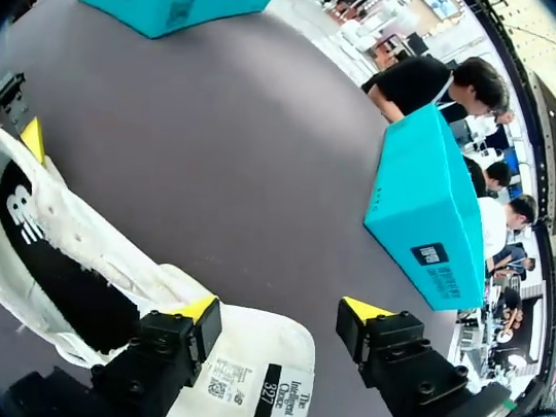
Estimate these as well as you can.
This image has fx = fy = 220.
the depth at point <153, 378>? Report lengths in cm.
4.3 centimeters
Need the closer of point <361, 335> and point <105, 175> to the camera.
point <361, 335>
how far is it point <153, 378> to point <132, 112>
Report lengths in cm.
22.7 centimeters
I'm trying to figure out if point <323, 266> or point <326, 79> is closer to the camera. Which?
point <323, 266>
